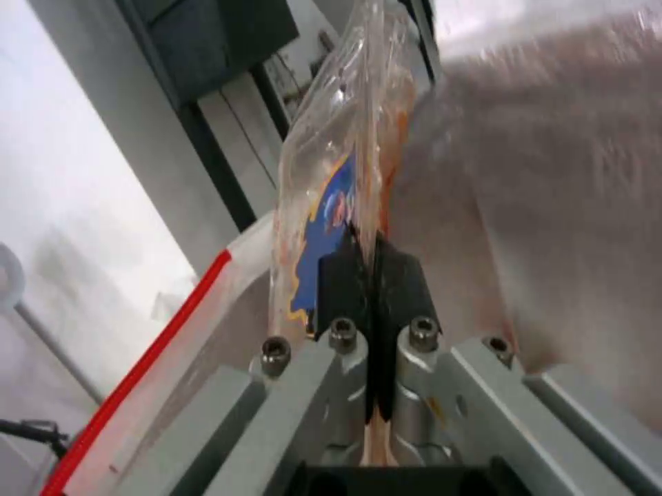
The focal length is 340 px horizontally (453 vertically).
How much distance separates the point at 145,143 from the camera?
2.579 feet

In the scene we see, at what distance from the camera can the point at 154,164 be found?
2.608 ft

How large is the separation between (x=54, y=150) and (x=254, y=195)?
20.59 inches

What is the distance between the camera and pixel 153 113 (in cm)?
82.2

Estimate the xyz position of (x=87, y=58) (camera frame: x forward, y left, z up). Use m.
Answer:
(0.699, 0.514, 0.300)

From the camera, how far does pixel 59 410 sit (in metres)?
1.042

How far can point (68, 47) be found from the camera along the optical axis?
66.6cm

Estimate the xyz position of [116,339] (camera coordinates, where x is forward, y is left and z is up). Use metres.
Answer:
(0.968, 0.627, -0.199)

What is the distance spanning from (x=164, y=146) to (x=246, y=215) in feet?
0.775

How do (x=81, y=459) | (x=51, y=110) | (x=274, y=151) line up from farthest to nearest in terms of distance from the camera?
(x=274, y=151) > (x=51, y=110) > (x=81, y=459)

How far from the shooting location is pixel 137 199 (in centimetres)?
76.7

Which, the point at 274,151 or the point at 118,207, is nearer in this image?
the point at 118,207

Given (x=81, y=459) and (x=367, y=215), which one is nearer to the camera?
(x=367, y=215)

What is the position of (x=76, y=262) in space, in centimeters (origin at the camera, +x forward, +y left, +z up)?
(87.0, 66.8, -2.8)

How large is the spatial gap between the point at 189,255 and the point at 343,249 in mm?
805

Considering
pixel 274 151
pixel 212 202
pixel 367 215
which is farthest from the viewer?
pixel 274 151

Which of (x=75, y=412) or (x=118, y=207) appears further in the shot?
(x=75, y=412)

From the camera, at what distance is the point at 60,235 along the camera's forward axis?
841 mm

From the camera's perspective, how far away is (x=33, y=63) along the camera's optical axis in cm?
66.6

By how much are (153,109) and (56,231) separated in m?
0.339

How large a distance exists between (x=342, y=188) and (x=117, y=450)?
0.182m

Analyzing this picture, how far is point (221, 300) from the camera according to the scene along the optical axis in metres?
0.250

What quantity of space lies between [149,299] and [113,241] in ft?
0.463
